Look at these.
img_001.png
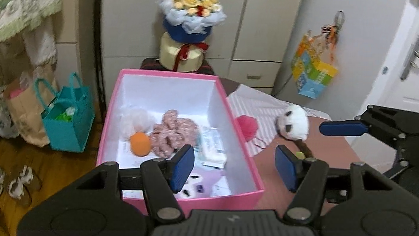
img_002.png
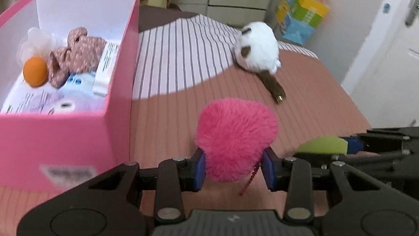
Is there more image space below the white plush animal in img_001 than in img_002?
no
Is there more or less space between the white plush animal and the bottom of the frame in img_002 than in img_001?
more
